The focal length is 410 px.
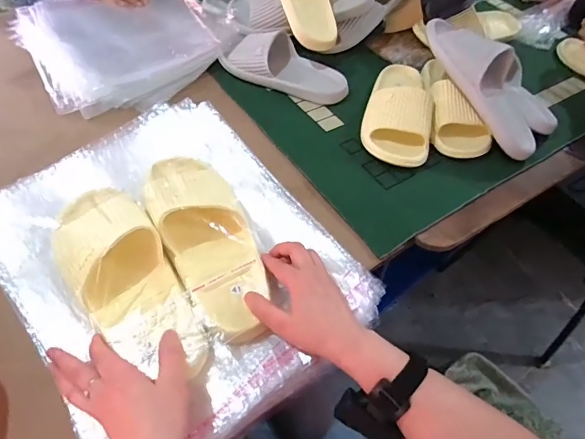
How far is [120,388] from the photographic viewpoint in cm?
37.5

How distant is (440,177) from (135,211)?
454 mm

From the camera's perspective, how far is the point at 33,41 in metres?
0.864

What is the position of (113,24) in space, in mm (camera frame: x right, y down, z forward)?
(-386, -423, 911)

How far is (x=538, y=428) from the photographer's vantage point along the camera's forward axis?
0.939 m

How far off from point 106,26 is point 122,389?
80.9 centimetres

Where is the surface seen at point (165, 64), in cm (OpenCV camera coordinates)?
(-23.9, -29.2, 78.9)

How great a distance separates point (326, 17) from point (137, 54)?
1.245 feet

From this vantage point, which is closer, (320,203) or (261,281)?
(261,281)

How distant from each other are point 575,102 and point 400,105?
1.366 feet

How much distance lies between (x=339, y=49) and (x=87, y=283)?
2.208ft

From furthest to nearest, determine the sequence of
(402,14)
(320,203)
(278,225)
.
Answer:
(402,14)
(320,203)
(278,225)

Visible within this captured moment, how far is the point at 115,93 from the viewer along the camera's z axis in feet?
2.491

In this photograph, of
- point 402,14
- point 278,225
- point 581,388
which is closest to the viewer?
point 278,225

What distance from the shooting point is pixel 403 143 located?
646 mm

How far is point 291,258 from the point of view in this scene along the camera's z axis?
0.485m

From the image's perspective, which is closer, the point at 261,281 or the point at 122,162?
the point at 261,281

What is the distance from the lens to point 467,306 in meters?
1.367

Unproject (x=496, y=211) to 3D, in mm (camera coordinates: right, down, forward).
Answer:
(308, -12, 607)

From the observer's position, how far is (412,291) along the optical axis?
53.90 inches

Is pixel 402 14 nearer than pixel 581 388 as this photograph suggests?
Yes

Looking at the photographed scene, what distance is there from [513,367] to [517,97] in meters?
0.814

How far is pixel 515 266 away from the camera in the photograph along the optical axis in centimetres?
144.5
